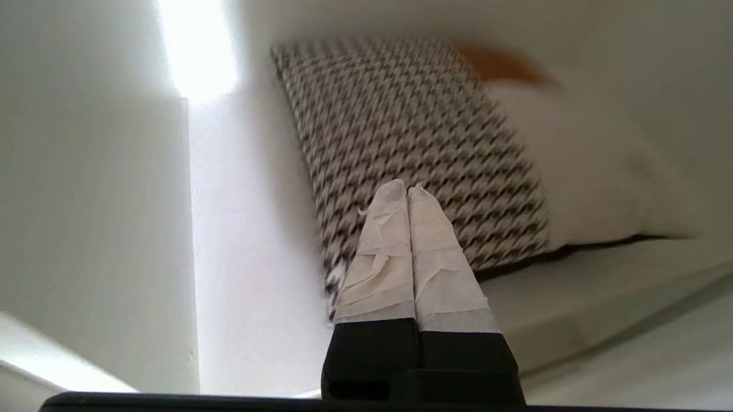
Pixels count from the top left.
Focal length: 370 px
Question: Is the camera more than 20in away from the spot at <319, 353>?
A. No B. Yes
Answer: A. No

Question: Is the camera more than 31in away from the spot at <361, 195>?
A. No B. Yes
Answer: A. No

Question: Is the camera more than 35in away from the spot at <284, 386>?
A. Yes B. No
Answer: B. No

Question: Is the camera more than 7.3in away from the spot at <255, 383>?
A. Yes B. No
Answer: A. Yes

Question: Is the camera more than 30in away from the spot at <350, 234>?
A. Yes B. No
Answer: B. No

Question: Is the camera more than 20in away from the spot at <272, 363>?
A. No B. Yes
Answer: A. No

